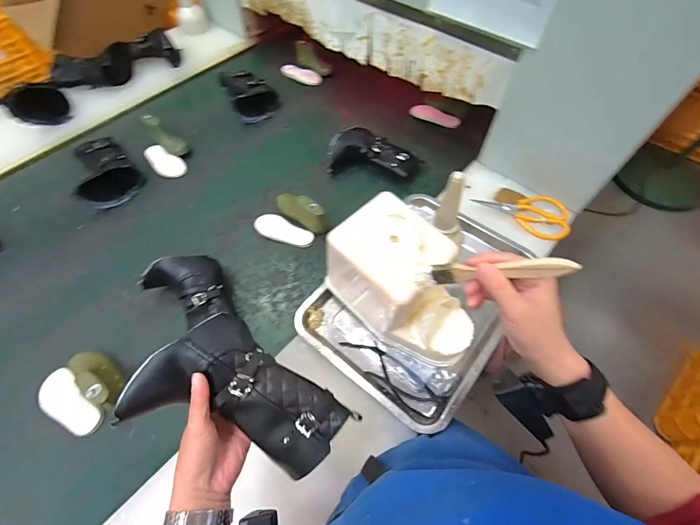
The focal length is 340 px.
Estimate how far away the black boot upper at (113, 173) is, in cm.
79.0
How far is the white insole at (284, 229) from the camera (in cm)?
73.4
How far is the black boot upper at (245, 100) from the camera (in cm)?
95.0
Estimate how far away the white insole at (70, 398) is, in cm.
54.7
